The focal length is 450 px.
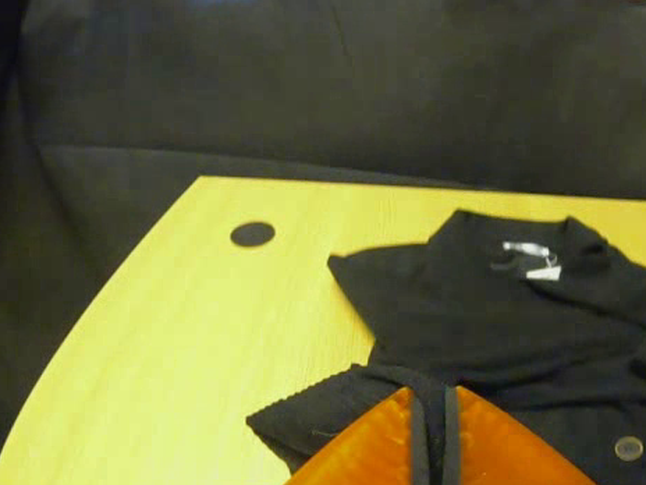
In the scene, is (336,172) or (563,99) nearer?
(563,99)

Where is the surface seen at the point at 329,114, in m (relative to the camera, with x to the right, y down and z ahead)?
(0.003, -0.211, 0.627)

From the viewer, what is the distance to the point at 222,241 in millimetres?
466

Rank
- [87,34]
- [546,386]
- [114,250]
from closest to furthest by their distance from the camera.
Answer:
[546,386] → [87,34] → [114,250]

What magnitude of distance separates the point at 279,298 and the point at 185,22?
1.718ft

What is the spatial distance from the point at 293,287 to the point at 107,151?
563 millimetres

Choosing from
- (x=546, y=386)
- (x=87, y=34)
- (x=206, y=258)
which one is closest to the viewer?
(x=546, y=386)

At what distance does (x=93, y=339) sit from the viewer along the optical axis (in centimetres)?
35.1

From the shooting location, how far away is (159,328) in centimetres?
36.4

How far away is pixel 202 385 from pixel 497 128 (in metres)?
0.525

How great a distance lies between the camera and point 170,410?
0.962 feet

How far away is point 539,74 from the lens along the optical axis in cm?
50.6

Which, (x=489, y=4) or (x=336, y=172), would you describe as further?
(x=336, y=172)

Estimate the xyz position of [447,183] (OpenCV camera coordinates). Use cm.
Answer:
(18.6, -10.1, 63.9)

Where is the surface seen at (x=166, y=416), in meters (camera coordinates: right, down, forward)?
(-0.123, 0.143, 0.289)

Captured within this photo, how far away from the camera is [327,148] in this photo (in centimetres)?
65.7

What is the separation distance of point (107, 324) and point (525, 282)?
37.8 cm

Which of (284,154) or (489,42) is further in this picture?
(284,154)

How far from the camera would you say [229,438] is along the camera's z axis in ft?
0.894

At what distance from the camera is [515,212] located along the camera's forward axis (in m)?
0.516

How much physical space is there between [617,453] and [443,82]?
542 millimetres

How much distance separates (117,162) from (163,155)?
110 millimetres

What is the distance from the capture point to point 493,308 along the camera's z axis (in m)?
0.327
